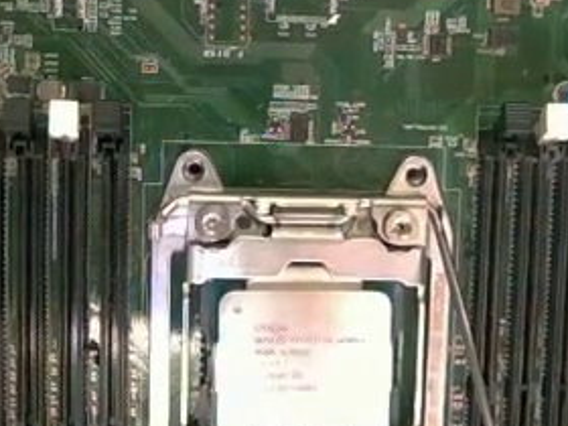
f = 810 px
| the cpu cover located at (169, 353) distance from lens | 20.4 cm. |
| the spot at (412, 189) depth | 20.4 cm. |
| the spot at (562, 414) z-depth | 21.4 cm. |
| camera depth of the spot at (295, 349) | 20.0 cm. |
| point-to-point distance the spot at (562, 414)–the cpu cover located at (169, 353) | 10.3 cm. |
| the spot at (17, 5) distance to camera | 19.1 cm. |
